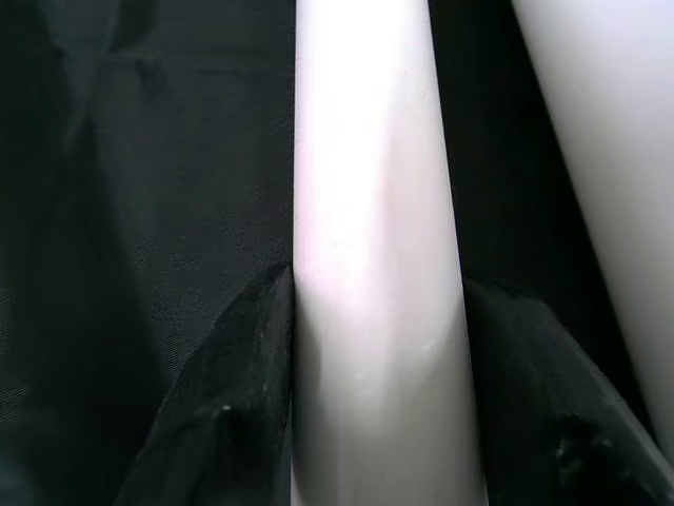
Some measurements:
Operator: Estimate the camera's range to pixel (401, 237). Tell me briefly.
Robot: 7.9 cm or so.
Operator: What's the depth to pixel (537, 314)? Tell me briefly.
Robot: Looks like 6.9 cm.
Operator: Which would the camera see as farther away: pixel (330, 79) or pixel (401, 370)? Tell me briefly.
Robot: My answer is pixel (330, 79).
Operator: Pixel (392, 225) is how far from the camera? Tell me briefly.
Robot: Its depth is about 8.0 cm.
Operator: Is pixel (480, 403) less than 6 cm away from where the picture was taken?
Robot: no
Operator: What's the camera's distance to pixel (359, 128)? Tell me briefly.
Robot: Close to 8.7 cm.
Operator: How far from pixel (537, 314) is pixel (401, 370)? Tell me briefly.
Robot: approx 2.4 cm
